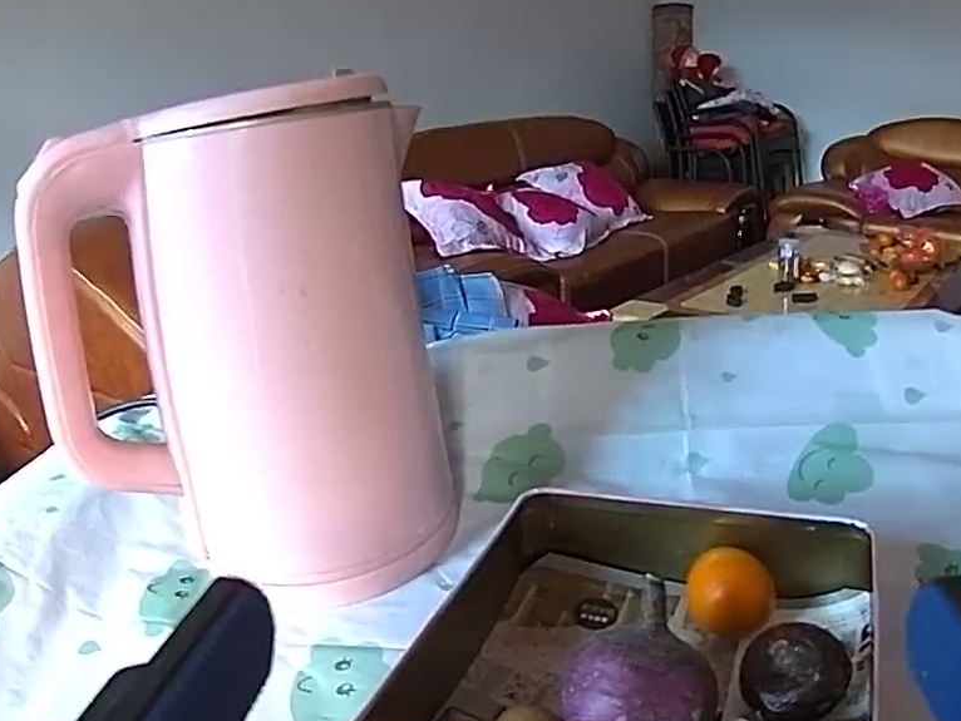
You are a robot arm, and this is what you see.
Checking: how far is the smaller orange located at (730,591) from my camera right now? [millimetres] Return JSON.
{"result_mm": 284}
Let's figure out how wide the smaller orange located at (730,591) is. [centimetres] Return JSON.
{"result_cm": 3.5}
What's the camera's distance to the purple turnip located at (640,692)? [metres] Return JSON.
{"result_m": 0.218}
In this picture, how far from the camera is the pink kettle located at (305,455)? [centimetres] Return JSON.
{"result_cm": 31.1}
